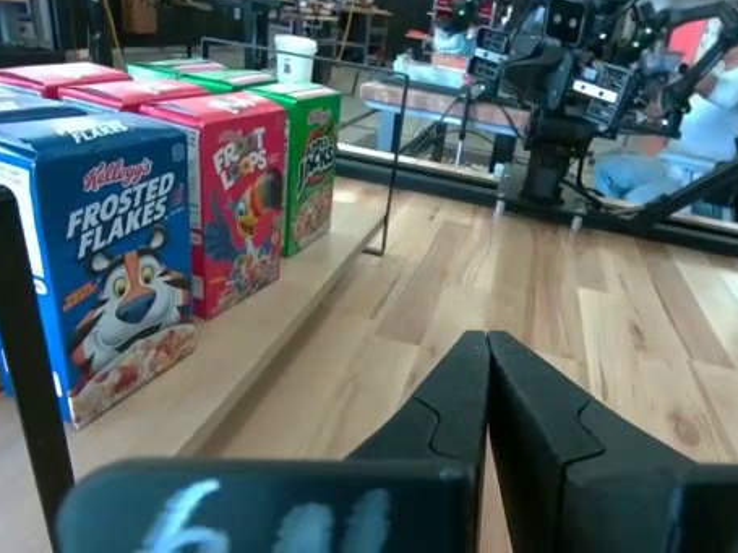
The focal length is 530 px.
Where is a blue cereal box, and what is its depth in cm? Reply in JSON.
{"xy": [91, 171], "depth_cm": 19.9}
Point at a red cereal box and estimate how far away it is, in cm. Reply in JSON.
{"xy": [120, 96], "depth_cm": 27.9}
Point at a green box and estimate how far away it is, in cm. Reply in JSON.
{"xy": [312, 101], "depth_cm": 37.9}
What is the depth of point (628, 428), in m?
0.066
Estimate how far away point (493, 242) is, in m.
0.631
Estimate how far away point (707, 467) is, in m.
0.036
